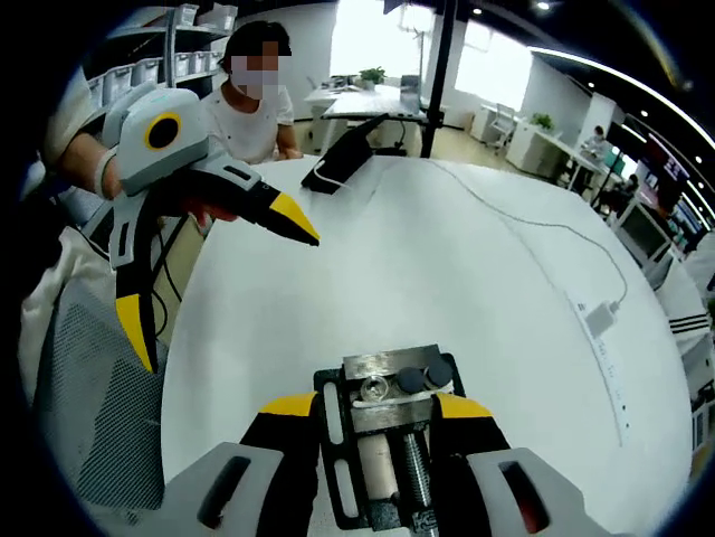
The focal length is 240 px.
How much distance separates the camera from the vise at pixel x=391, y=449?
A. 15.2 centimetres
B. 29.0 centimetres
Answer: A.
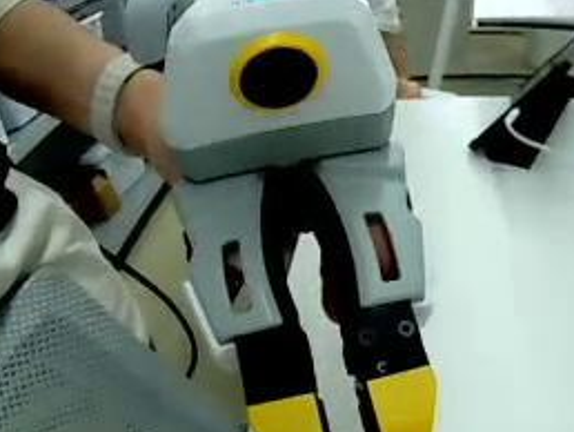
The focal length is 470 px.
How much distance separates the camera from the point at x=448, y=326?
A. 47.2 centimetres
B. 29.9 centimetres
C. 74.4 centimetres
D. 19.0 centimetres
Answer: B.
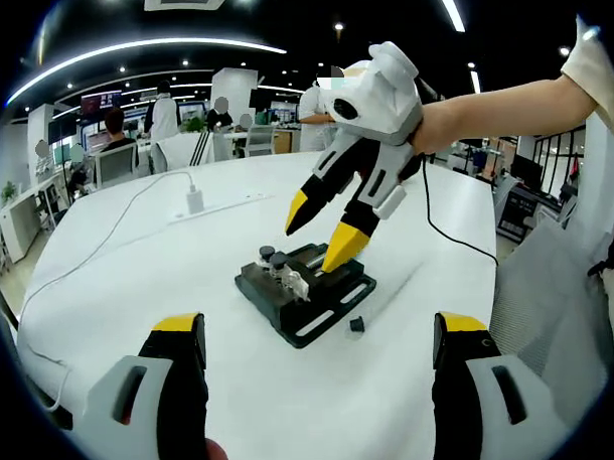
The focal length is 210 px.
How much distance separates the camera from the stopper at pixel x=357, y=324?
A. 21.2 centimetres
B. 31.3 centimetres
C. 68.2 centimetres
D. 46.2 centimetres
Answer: A.
